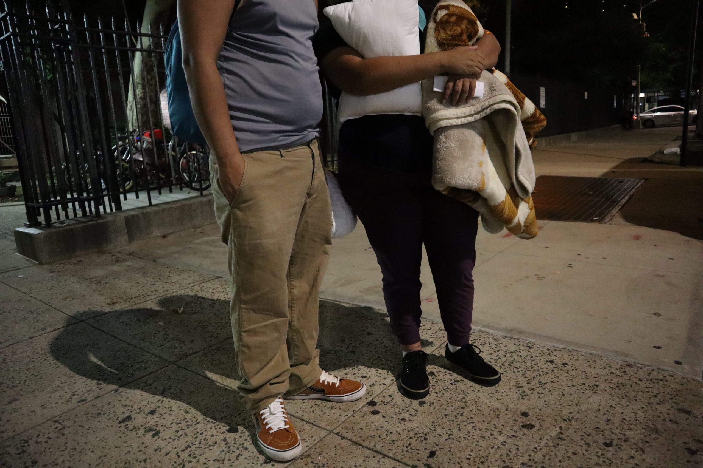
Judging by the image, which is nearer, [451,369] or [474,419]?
[474,419]

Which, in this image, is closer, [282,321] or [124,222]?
[282,321]

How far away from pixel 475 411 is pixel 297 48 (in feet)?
5.30

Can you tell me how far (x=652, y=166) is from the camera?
404 inches

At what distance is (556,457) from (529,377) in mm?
587

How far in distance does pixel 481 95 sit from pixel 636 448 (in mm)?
1426

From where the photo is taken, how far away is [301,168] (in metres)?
2.04

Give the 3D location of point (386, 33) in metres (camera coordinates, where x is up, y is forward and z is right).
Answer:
(0.76, 2.02, 0.13)

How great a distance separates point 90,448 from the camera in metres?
2.10

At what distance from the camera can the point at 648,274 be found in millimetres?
3762

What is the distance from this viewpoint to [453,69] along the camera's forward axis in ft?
6.58

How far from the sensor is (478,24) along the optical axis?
2154mm

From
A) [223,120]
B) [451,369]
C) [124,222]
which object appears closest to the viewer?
[223,120]

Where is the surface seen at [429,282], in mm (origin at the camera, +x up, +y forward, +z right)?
(-353, 3887, 568)

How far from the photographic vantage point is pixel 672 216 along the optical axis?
5656 millimetres

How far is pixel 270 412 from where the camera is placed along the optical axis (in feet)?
6.86

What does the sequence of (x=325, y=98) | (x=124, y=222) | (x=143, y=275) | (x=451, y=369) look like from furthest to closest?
(x=124, y=222)
(x=143, y=275)
(x=325, y=98)
(x=451, y=369)

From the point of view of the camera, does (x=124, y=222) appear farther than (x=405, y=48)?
Yes

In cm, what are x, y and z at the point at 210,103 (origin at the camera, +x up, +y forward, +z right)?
(43, 174, -46)

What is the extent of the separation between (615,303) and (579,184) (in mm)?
5400

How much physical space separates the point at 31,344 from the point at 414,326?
2.24 meters

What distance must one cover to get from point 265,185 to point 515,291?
225 cm

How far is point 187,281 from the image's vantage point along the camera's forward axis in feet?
13.5
